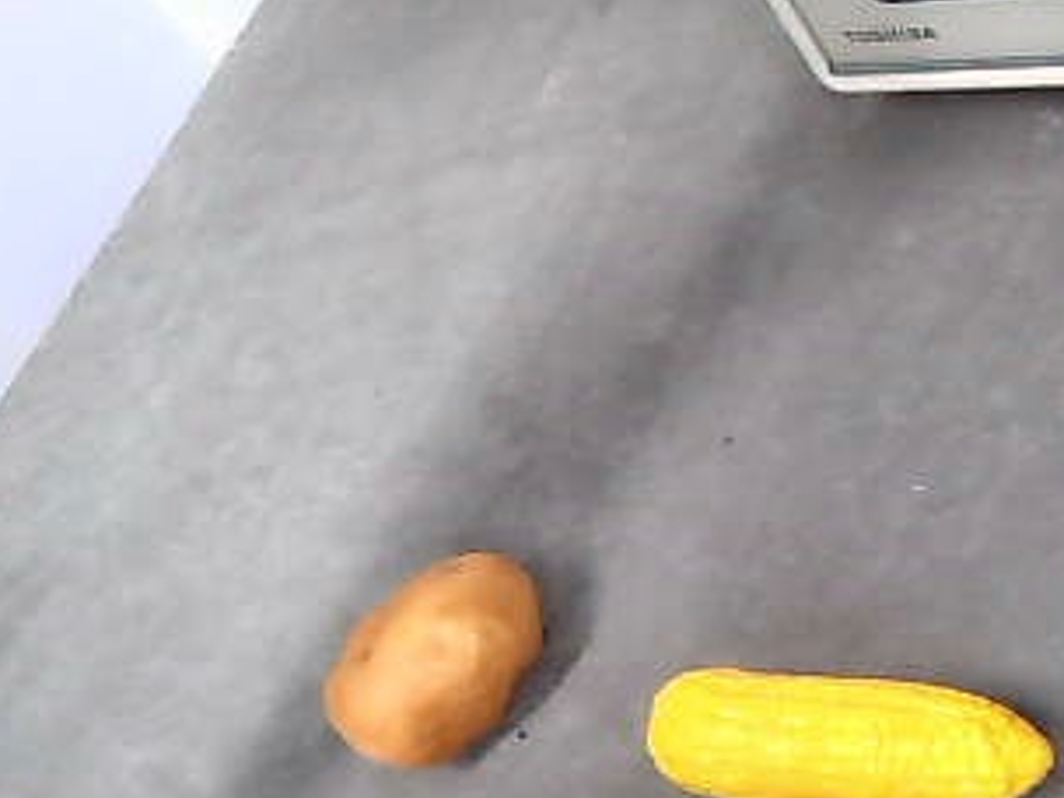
After rotating the image 360 degrees, does the orange-brown rounded vegetable at (439,656) appear to the left of the yellow corn cob at (757,740)?
(1) no
(2) yes
Answer:
2
Which side edge of the image does the yellow corn cob at (757,740) fail to be nearer to than the orange-brown rounded vegetable at (439,656), left or right?
(1) left
(2) right
Answer:
1
